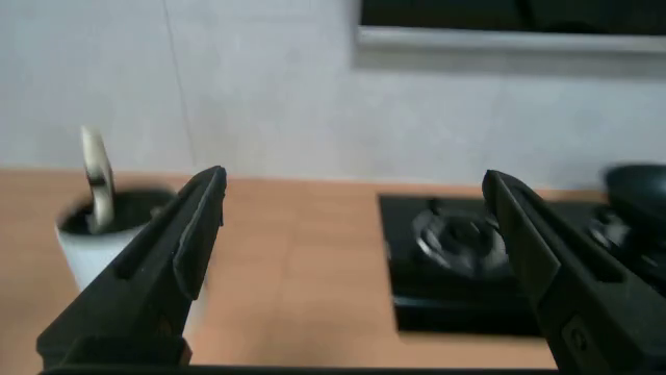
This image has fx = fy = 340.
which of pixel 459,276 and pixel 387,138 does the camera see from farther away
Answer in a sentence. Of the two, pixel 459,276 and pixel 387,138, the farther is pixel 387,138.
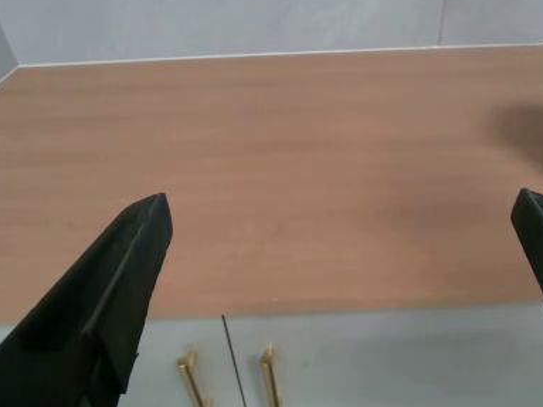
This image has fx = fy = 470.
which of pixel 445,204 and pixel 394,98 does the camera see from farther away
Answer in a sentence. Of the two, pixel 445,204 and pixel 394,98, the farther is pixel 394,98.
